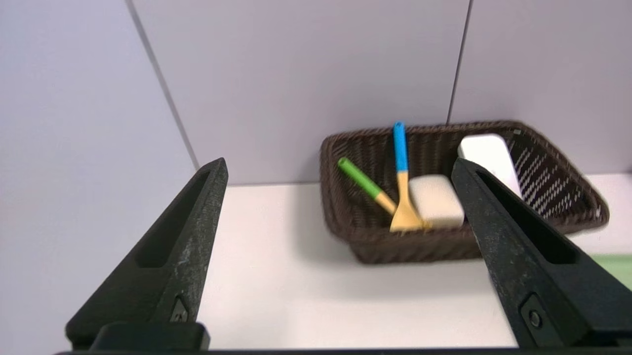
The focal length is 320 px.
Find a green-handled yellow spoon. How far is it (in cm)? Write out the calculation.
Position in the image: (365, 183)
Edges: (339, 158), (394, 210)
Size in pixels = sqrt((394 - 339)^2 + (210 - 158)^2) = 76 px
Real size ≈ 10.7 cm
Distance from the camera = focal length * real size / size in pixels = 320 * 10.7 / 76 = 45.1 cm
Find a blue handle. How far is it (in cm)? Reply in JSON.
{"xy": [398, 128], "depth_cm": 45.0}
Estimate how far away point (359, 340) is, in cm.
34.5
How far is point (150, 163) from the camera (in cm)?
43.2
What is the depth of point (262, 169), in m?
0.550
